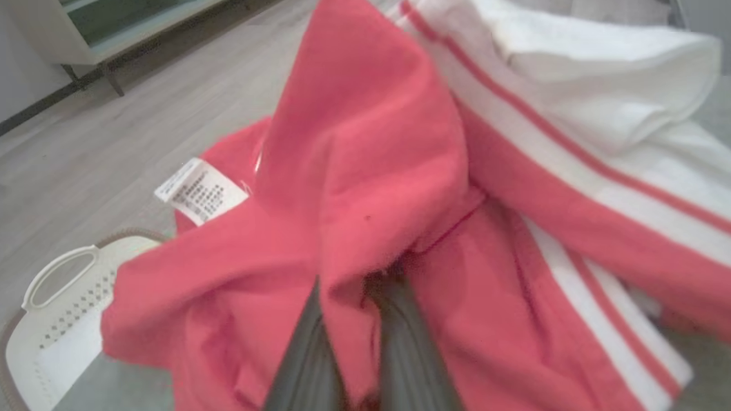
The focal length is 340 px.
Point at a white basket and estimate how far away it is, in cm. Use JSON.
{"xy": [45, 320], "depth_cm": 46.5}
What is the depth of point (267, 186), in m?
0.127
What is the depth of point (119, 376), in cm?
13.7
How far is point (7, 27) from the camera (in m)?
1.183
